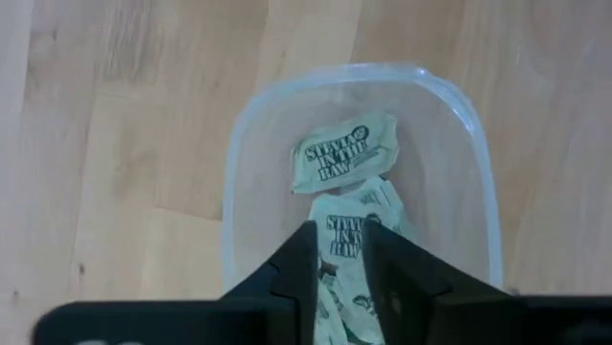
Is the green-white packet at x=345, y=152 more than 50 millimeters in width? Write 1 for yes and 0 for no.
0
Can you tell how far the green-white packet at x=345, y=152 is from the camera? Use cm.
Looks like 14.5 centimeters.
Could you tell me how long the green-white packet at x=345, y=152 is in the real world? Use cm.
I'd put the green-white packet at x=345, y=152 at 5.0 centimeters.
